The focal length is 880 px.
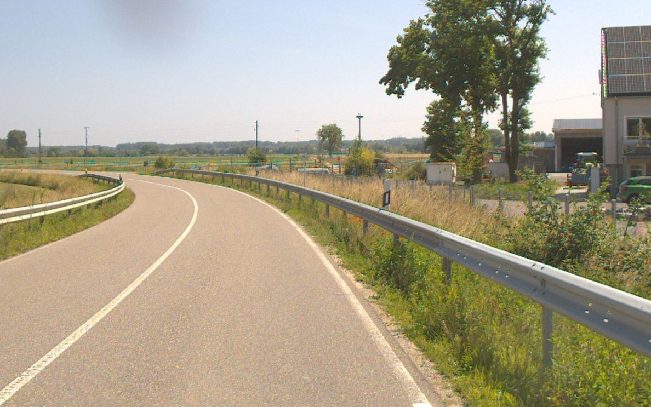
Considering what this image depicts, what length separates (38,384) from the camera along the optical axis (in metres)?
6.55

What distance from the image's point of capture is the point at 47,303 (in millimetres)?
10749

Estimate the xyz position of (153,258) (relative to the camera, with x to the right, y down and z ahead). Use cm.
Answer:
(-310, 95, 1597)

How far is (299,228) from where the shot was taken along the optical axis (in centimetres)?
2324

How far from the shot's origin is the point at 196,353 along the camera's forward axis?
7597mm

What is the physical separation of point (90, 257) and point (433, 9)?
195 ft

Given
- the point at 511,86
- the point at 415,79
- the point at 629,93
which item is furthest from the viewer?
the point at 415,79

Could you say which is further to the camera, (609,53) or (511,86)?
(511,86)

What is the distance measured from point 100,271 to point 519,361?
29.0 feet

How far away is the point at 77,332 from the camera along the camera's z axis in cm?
864

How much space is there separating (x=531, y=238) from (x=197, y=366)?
828cm

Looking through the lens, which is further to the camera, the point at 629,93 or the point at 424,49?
the point at 424,49

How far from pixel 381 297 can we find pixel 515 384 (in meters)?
4.41

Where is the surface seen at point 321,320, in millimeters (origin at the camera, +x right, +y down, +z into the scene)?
(-43, 1142, 9163)

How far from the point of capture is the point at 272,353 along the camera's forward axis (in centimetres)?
746

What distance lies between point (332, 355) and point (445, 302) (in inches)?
58.2

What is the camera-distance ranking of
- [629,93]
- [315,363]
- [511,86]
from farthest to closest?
[511,86] → [629,93] → [315,363]

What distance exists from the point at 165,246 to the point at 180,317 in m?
9.29

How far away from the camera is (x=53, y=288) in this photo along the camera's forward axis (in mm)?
12133

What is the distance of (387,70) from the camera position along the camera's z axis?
71798mm

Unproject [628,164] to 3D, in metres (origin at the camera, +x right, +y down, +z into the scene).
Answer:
(18.54, -2.29, 54.51)

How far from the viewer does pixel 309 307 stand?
10014 millimetres
